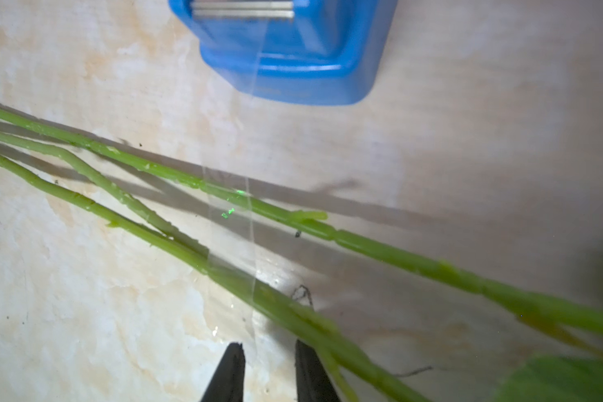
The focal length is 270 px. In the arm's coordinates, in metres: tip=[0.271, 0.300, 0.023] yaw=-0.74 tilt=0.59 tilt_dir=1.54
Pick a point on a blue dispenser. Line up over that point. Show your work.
Blue dispenser: at (304, 18)
Spot straight below the gripper: (282, 341)
Gap right in the picture ≈ 0.020 m
Gap up in the picture ≈ 0.086 m
Picture right, in the arm's axes = (cos(yaw), sin(yaw)) = (cos(-0.74), sin(-0.74)) = (0.738, -0.674)
Picture up, in the arm's axes = (-sin(yaw), cos(yaw)) = (0.674, 0.738)
Move = gap right * picture right + gap up * picture up = 0.020 * (0.738, -0.674) + 0.086 * (0.674, 0.738) = (0.073, 0.050) m
New position = tip + move = (0.271, 0.300) + (0.073, 0.050) = (0.344, 0.350) m
Length of the move = sqrt(0.073^2 + 0.050^2) = 0.088 m
Lined up before the move (within 0.02 m)? 0.088 >= 0.02, so no
